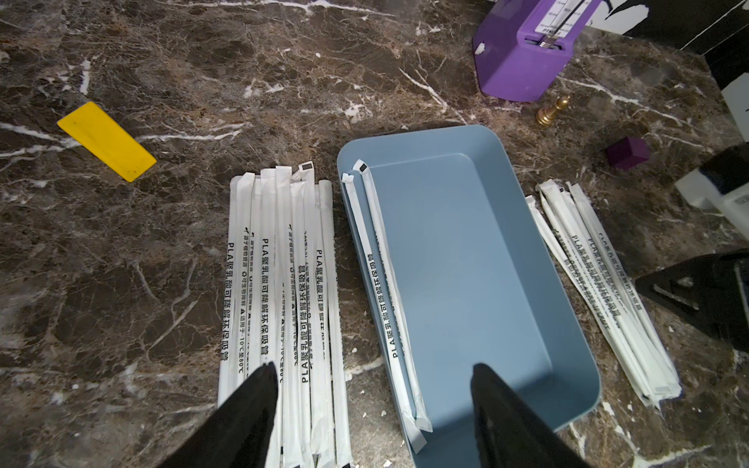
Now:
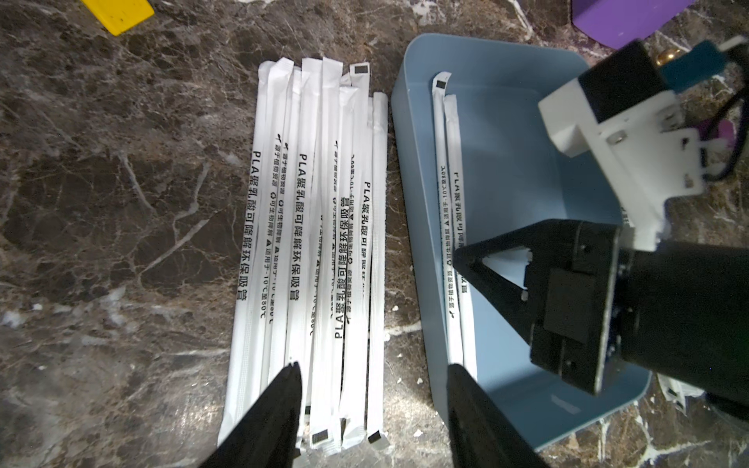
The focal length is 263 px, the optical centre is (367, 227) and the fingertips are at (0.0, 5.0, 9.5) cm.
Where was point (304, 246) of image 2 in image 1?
[270, 309]
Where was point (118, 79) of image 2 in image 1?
[132, 211]
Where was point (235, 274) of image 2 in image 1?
[219, 340]
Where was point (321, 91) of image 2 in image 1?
[276, 190]
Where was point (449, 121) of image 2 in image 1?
[370, 192]
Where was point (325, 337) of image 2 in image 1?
[293, 383]
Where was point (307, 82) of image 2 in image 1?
[265, 185]
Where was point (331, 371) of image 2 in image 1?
[301, 412]
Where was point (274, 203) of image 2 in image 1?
[245, 279]
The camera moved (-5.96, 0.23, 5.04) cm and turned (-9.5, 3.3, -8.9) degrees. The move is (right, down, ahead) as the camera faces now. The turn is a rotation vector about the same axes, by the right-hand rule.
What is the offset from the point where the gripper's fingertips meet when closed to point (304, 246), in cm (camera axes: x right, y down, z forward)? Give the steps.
Match in image 1: (270, 309)
Lens distortion: small
With the camera's turn undone = (270, 309) rotated by (9.5, -3.3, 8.9) degrees = (248, 248)
Disparity in x = 248 - 304 = -56 px
Pixels from centre = 248 - 367 = -119 px
Depth = (focal length * move right - pixels from centre * move ahead) / disparity = (263 * (-5.96) - (-119) * 5.04) / (-56) = (-1567.48 - (-599.76)) / (-56) = -967.72 / (-56) = 17.3 cm
Right of the camera = (x - centre x) * depth / focal length = (304 - 367) * 17.3 / 263 = -4.1 cm
Down from the camera = (y - centre y) * depth / focal length = (246 - 227) * 17.3 / 263 = 1.2 cm
From the fingertips = (right, down, depth) - fingertips = (-4.1, 1.2, 17.3) - (0.0, 5.0, 9.5) = (-4.1, -3.8, 7.8) cm
Between the fingers? no
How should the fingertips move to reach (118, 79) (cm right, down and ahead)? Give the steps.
Match in image 1: (132, 211)
Lens distortion: small, but non-square pixels can throw off triangulation
Depth by eye ~ 16.1 cm
Right of the camera ~ -15.3 cm
Down from the camera ~ -8.5 cm
From the fingertips = (right, down, depth) - fingertips = (-15.3, -8.5, 16.1) - (0.0, 5.0, 9.5) = (-15.3, -13.5, 6.6) cm
Between the fingers? no
